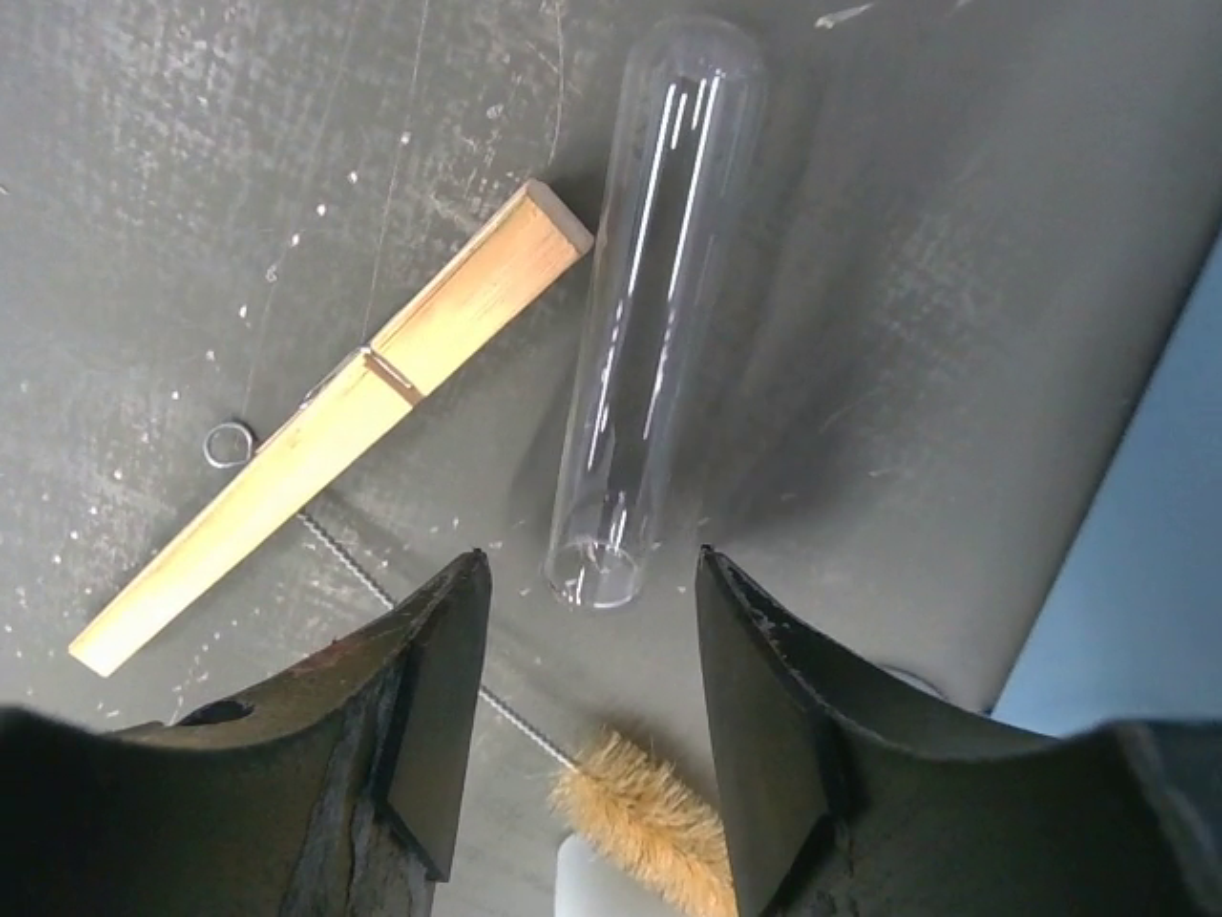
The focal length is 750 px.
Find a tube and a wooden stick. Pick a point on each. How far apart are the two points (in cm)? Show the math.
Tube: at (694, 77), depth ~ 11.0 cm
Wooden stick: at (531, 239), depth ~ 11.1 cm
Gap in the image plane ~ 3.4 cm
Depth gap = 11.1 - 11.0 = 0.1 cm
Straight-line distance = sqrt(gap in the image plane**2 + depth gap**2) = sqrt(3.4**2 + 0.1**2) = 3.4 cm
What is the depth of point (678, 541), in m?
0.157
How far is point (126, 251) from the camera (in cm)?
13.7
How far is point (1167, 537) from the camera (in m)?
0.117
